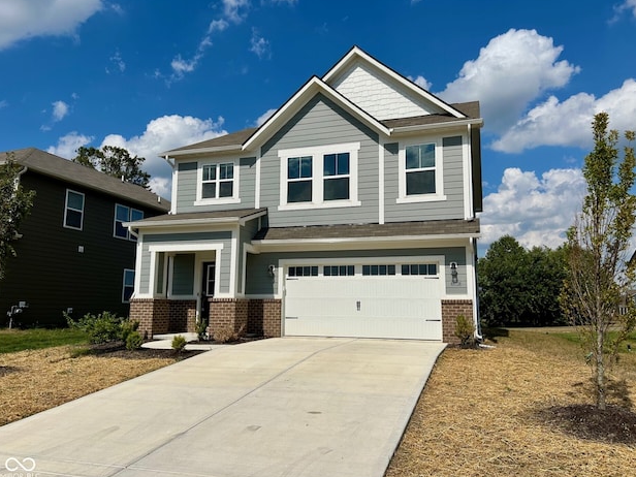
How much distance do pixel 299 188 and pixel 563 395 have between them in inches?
369

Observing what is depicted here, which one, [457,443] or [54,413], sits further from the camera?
[54,413]

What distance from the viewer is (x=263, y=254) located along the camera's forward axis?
46.7ft

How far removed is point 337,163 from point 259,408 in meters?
9.14

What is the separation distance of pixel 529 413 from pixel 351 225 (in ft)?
27.0

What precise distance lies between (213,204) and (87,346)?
18.2ft

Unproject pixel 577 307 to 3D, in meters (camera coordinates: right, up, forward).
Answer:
(3.45, -0.91, 6.45)

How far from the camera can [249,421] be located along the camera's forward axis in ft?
20.1

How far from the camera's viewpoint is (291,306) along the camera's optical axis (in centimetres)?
1387

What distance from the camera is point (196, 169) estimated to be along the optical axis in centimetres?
1594

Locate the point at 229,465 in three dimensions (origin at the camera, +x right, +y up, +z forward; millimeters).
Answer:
(-879, -2255, 4846)

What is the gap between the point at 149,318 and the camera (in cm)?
1370

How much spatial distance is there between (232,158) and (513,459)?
41.3 ft

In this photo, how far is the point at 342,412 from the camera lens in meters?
6.37

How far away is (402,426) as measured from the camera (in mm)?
5729

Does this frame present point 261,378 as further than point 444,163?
No

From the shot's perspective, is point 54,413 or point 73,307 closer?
point 54,413

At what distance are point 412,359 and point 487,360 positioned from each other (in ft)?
5.47

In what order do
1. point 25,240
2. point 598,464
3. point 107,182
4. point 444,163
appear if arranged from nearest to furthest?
point 598,464, point 444,163, point 25,240, point 107,182

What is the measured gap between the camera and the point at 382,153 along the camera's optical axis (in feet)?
45.9

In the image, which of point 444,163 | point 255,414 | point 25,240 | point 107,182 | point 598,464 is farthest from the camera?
point 107,182

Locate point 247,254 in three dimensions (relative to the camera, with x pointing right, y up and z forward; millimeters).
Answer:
(-2045, -461, 14101)

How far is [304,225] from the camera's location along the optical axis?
1438cm
